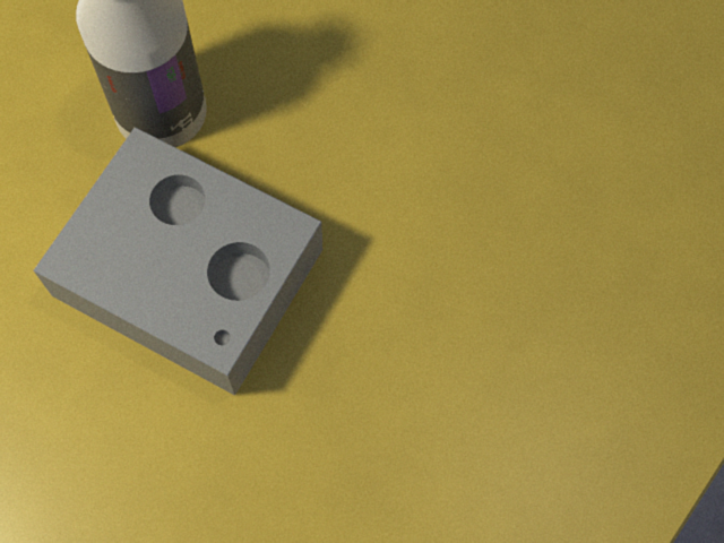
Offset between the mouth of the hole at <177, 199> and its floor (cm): 1.5
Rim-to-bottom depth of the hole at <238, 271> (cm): 1.7
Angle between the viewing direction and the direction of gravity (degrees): 21
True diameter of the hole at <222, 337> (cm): 0.9
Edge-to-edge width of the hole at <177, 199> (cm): 3.0
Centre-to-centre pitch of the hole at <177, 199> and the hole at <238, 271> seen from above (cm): 5.4
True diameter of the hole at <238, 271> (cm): 3.4
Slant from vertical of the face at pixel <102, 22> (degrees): 27
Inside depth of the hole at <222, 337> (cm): 0.6
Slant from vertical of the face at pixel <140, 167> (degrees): 90
